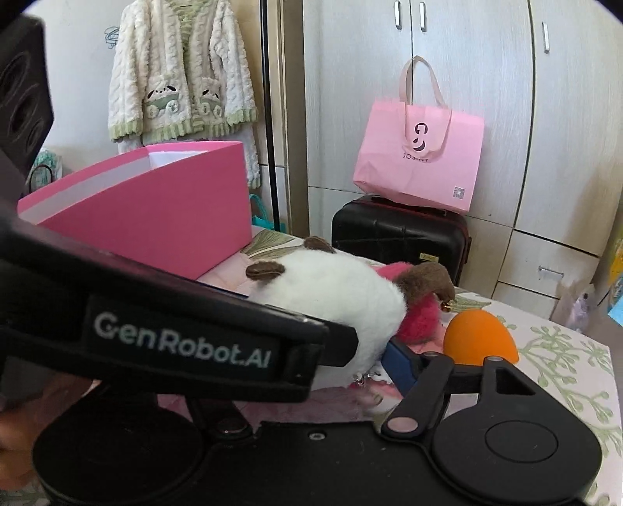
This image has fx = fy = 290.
Please tell me the depth of the fleecy jacket at (179, 74) as seen from the camera. Answer in centimetres. Round it. Leave out the unit. -> 72
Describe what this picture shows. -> A black gripper labelled GenRobotAI is close to a white plush toy with brown parts, with an orange rounded object and a pink box nearby and a pink bag, a black case and a fluffy white jacket behind.
Kindly provide the distance between the orange egg at (481, 338) and the fleecy jacket at (179, 74). Answer in centimetres. Round it. Leave out the unit. -> 107
whats closer to the camera the spot at pixel (544, 259) or the pink box at (155, 210) -> pink box at (155, 210)
Using depth, how far is the spot at pixel (148, 400) from the pink box at (155, 210), in centimetres? Round it. Leave out the unit. -> 17
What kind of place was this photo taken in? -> It was taken indoors, in a room with pale cabinets.
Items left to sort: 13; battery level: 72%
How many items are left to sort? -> There are 13 items left to sort.
